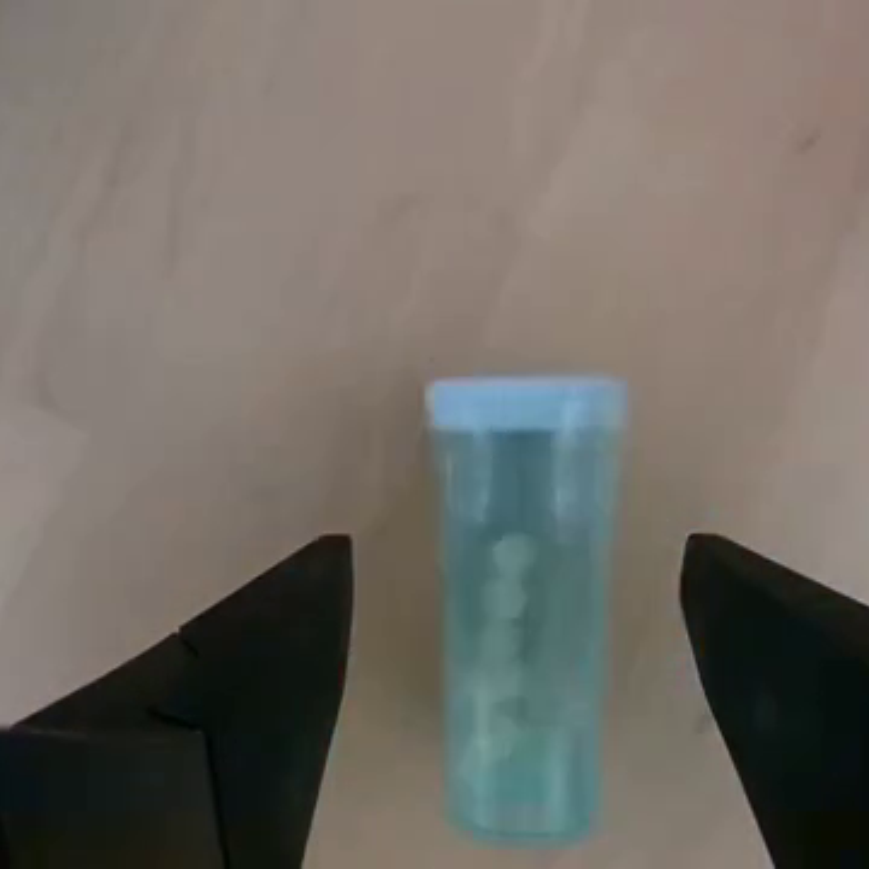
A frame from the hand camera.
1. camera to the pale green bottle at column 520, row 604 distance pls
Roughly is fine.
Approx. 0.13 meters.
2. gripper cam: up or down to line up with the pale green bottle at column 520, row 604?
Down.
